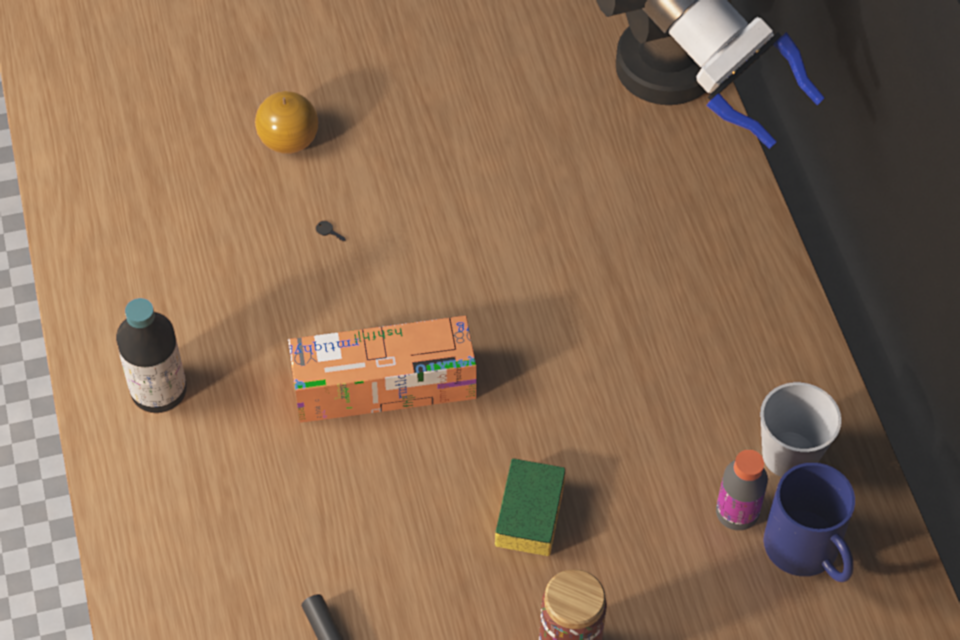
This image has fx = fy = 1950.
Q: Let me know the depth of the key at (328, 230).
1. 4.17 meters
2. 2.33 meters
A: 2
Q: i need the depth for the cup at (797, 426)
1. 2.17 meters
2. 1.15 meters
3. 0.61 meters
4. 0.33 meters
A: 1
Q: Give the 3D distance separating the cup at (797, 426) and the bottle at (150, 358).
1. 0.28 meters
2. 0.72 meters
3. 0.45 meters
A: 2
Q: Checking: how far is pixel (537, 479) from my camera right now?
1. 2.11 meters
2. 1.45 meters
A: 1
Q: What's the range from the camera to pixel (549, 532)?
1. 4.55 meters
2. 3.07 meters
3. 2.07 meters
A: 3
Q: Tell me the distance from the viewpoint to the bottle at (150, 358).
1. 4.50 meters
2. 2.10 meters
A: 2
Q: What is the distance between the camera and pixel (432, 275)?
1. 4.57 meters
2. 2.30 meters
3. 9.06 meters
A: 2
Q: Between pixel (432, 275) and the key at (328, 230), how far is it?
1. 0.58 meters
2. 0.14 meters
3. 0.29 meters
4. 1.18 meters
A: 2
